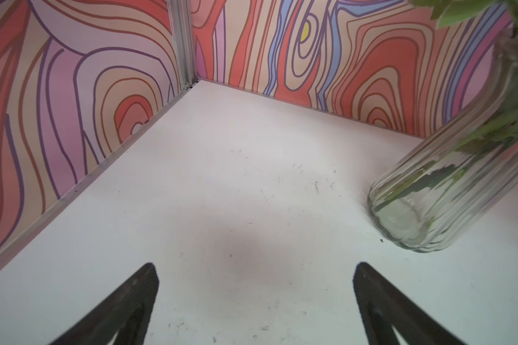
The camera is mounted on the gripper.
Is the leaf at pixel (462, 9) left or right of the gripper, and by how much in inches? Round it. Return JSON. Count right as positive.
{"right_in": 4}

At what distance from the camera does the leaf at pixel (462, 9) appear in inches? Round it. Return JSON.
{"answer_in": 4}

